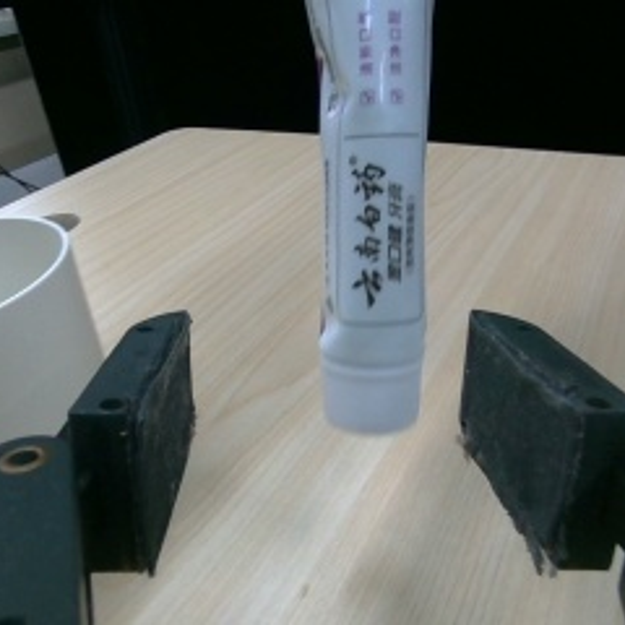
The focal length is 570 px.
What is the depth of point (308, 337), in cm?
28.0
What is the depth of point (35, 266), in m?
0.193
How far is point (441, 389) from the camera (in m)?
0.238
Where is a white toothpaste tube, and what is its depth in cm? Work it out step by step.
Pixel: (371, 32)
Edge pixels: (326, 217), (423, 217)
Apparent size = 423 - 326 = 97 px
True size ≈ 2.2 cm
Depth = focal length × true size / apparent size = 570 × 2.2 / 97 = 12.9 cm
